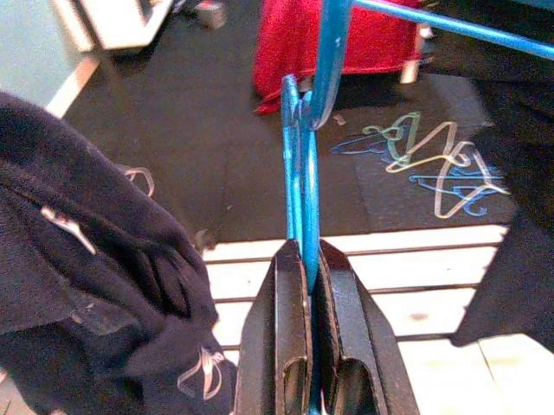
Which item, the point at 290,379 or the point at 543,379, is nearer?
the point at 290,379

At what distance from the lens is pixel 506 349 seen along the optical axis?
33.55 inches

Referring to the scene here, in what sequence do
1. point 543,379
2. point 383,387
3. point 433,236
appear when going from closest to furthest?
point 383,387, point 543,379, point 433,236

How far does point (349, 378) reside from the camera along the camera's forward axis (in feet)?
0.22

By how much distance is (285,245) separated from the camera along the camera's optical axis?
9.2 cm

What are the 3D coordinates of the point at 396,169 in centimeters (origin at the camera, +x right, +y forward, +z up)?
(43.1, 125.0, 11.8)

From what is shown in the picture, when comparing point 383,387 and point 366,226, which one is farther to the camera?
point 366,226

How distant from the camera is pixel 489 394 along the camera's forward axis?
2.600 feet

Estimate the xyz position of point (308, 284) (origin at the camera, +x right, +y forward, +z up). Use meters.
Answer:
(0.008, 0.086, -0.020)

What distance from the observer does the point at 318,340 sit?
0.08 meters

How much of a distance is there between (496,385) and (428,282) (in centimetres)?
27.1

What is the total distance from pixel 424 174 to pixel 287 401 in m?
1.28

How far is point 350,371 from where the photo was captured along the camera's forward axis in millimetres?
67

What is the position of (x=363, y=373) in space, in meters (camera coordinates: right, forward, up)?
(0.017, 0.066, -0.033)

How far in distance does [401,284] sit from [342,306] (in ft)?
3.16

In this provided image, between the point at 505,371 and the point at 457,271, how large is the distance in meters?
0.26

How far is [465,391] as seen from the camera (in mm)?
799

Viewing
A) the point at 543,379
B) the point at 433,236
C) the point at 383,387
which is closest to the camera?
the point at 383,387

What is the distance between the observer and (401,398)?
0.06m

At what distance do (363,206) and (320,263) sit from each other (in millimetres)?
1097

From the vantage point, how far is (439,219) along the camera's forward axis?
1098 millimetres

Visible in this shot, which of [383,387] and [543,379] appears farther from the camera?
[543,379]
